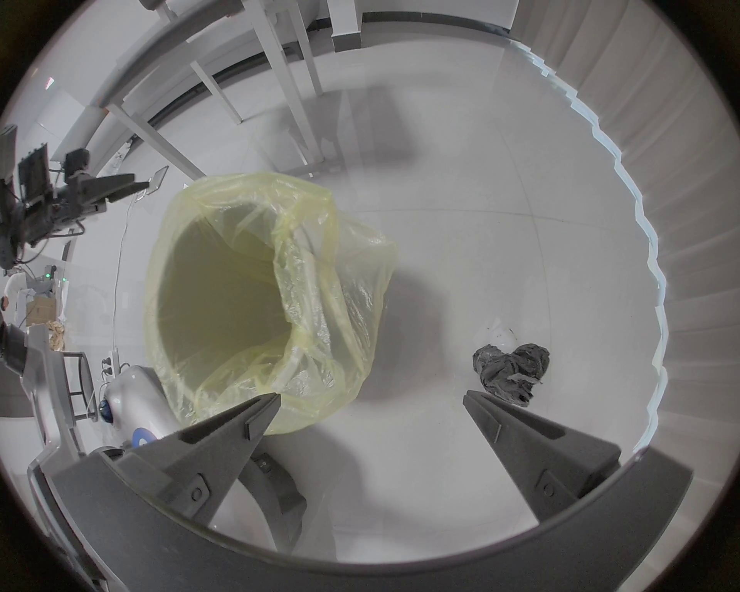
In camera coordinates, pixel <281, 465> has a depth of 35.9 cm.
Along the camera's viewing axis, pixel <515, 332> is 35.6 cm out.
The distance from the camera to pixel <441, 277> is 38.6 cm.
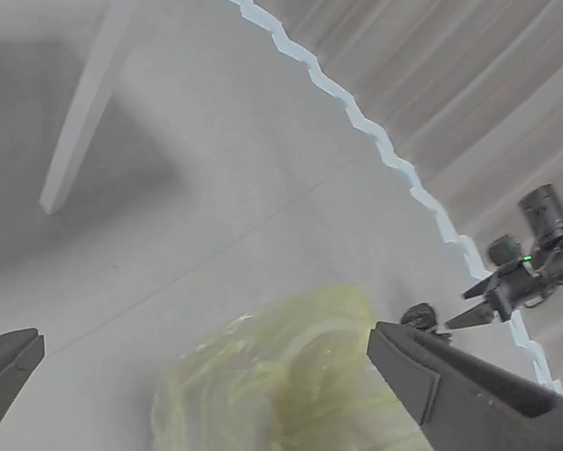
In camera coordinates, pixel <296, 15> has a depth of 134.2 cm.
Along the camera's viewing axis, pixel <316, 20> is 131.7 cm out.
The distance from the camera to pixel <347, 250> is 85.3 cm.
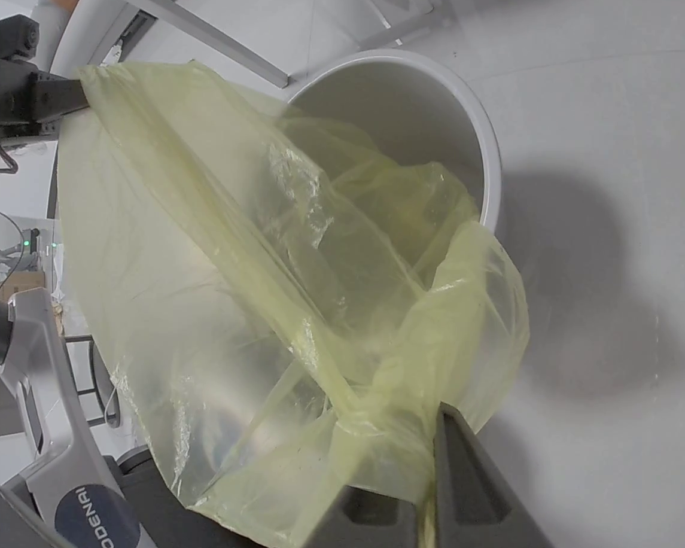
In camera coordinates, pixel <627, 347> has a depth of 27.0 cm.
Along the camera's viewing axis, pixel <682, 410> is 22.2 cm out.
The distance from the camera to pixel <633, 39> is 22.6 cm.
